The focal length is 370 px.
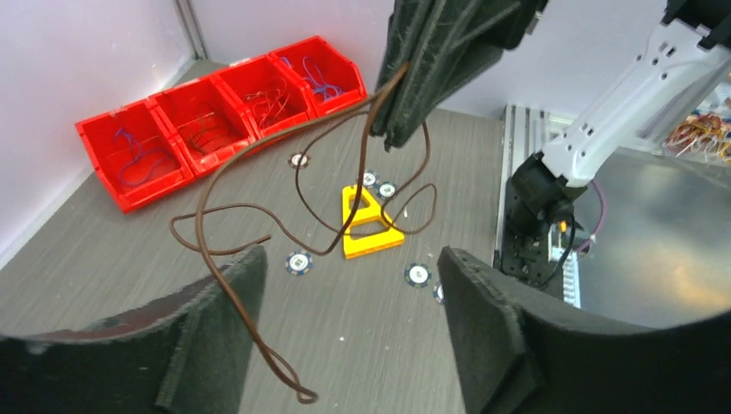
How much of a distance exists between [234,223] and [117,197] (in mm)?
176

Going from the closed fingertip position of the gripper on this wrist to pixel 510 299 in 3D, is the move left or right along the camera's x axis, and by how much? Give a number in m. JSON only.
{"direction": "right", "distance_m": 0.039}

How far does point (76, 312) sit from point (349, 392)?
392 millimetres

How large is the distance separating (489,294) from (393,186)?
22.30 inches

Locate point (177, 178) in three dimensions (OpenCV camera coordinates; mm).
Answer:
(-308, -47, 607)

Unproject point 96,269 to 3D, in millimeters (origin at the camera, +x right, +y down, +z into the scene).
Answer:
(-400, 92, 548)

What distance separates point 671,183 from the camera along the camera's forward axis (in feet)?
2.251

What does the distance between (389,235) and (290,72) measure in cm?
37.2

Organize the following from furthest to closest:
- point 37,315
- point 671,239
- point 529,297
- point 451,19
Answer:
point 671,239 > point 37,315 > point 451,19 > point 529,297

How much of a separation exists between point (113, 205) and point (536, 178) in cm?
66.3

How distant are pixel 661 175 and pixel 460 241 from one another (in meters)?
0.433

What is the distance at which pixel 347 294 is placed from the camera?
0.541 m

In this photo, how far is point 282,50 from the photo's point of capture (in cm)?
75.5

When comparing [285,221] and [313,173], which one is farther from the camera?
[313,173]

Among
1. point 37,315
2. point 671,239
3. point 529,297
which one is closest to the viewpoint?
point 529,297

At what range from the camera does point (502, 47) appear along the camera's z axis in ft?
0.550

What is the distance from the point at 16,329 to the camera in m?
0.493

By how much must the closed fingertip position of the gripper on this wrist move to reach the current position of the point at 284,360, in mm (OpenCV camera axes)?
(-102, 180, 335)

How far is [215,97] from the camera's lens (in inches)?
28.20

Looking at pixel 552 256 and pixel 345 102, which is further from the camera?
pixel 345 102

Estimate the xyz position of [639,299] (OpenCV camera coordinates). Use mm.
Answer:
(408, 137, 550)

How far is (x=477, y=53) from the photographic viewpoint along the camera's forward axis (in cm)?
16.2

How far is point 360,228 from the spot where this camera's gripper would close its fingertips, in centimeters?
45.6

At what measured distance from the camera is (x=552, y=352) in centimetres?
6.6

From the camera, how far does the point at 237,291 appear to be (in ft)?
0.366

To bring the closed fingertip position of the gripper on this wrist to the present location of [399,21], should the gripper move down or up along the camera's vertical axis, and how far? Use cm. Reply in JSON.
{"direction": "up", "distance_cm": 8.1}

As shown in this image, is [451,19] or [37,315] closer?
[451,19]
